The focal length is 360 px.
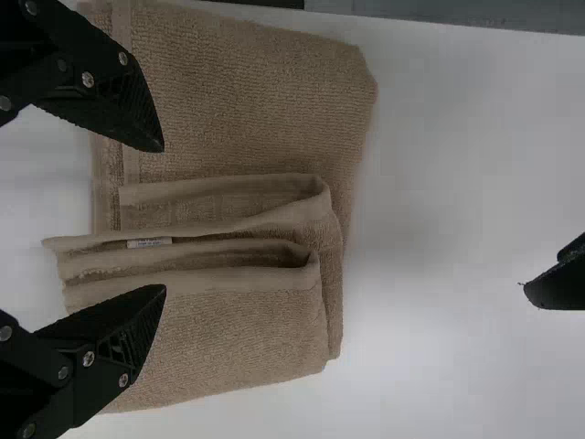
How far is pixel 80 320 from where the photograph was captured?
128 mm

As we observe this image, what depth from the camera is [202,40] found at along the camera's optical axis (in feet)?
0.695

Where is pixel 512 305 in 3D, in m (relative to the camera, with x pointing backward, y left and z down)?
(-0.385, -0.232, 0.095)

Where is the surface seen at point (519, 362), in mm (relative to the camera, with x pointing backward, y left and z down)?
(-415, -259, 169)

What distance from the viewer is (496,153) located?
32.4 centimetres

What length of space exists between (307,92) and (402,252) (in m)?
0.169

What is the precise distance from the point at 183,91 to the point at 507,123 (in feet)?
0.906

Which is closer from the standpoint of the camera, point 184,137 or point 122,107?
point 122,107

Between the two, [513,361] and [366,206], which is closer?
[366,206]

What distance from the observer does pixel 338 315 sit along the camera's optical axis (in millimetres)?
269

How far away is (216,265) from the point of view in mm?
241

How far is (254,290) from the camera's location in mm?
240

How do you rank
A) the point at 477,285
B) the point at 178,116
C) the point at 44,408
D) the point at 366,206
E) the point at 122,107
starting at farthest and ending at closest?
the point at 477,285 > the point at 366,206 > the point at 178,116 > the point at 122,107 > the point at 44,408

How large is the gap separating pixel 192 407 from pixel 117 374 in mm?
205

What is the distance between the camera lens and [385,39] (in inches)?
10.37

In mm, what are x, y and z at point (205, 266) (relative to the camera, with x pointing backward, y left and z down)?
(-240, 61, 33)

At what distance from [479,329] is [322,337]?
0.715ft

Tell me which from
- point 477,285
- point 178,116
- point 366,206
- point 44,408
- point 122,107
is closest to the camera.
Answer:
point 44,408

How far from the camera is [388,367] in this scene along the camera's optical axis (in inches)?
14.03

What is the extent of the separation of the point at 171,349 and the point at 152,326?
94mm

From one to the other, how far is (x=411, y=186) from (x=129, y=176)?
0.219 meters

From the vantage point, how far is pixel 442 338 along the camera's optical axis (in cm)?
36.8

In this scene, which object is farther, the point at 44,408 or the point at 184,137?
the point at 184,137
